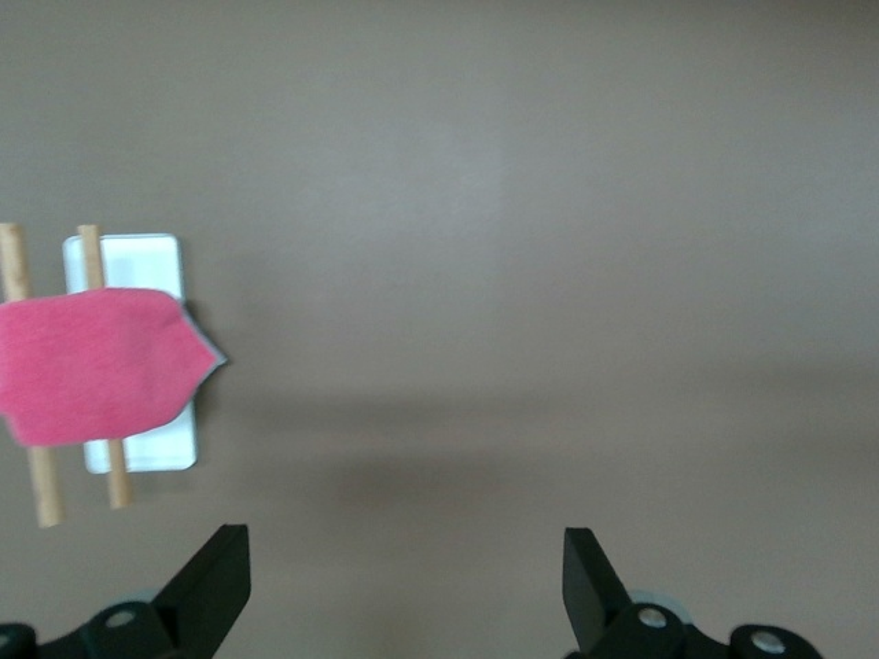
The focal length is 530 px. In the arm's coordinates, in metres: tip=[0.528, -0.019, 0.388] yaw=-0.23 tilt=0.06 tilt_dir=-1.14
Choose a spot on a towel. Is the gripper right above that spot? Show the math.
Towel: at (92, 365)
Spot straight below the gripper: (419, 343)
Error right in the picture ≈ -0.269 m
Error up in the picture ≈ 0.006 m (measured in the arm's xy plane; from this camera angle, the point appears below the landing spot)
Picture right, in the arm's axes = (cos(yaw), sin(yaw)) = (cos(-0.23), sin(-0.23)) = (0.974, -0.228)
Picture up, in the arm's axes = (-sin(yaw), cos(yaw)) = (0.228, 0.974)
Move = error right * picture right + error up * picture up = -0.269 * (0.974, -0.228) + 0.006 * (0.228, 0.974) = (-0.261, 0.067) m
New position = tip + move = (0.528, -0.019) + (-0.261, 0.067) = (0.267, 0.048) m
Length of the move = sqrt((-0.261)^2 + 0.067^2) = 0.269 m
Lined up (within 0.02 m)? 0.269 >= 0.02, so no
